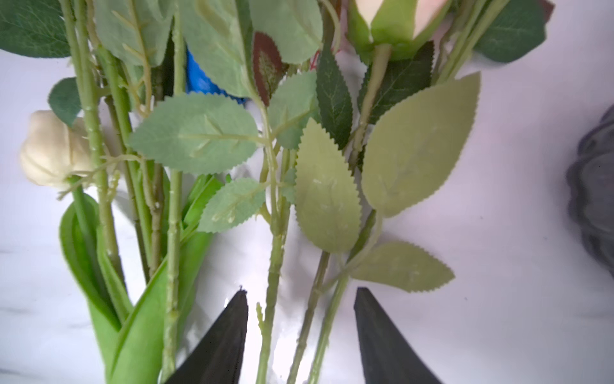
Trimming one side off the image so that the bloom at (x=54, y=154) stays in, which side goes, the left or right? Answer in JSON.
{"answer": "right"}

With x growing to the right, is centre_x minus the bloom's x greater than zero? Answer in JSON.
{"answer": "yes"}

